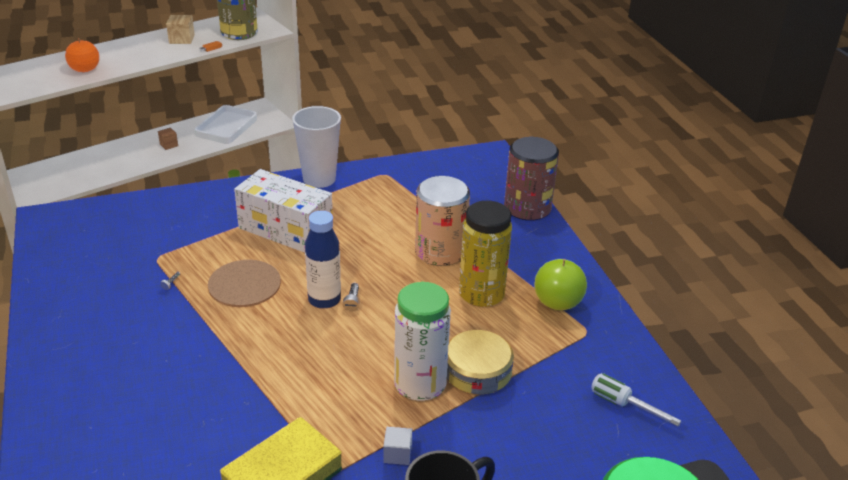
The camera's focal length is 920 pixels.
Check whether the distance from the camera to the jar @ (485, 253) exceeds 0.55 m.
[a] No [b] Yes
[b]

please estimate depth for the box @ (279, 207)
[a] 2.3 m [b] 4.1 m [c] 1.3 m [d] 7.4 m
[c]

The block @ (397, 445) vs the can @ (440, 220), which is nearer the lens?
[a] the block [b] the can
[a]

